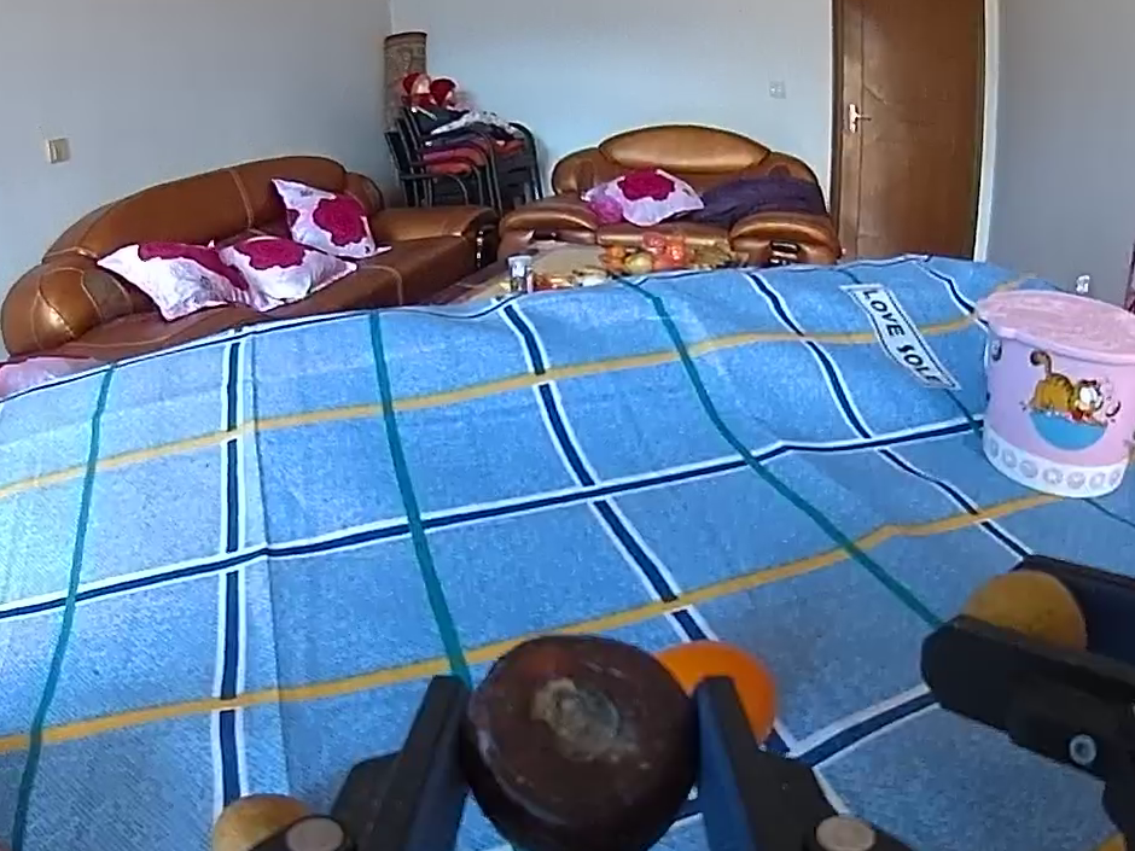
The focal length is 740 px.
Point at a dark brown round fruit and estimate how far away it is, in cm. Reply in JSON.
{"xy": [577, 750], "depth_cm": 10.2}
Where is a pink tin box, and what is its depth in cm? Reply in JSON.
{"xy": [1074, 362], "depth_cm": 28.0}
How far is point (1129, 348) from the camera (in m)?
0.272
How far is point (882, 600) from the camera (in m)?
0.250
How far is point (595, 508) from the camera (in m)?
0.309
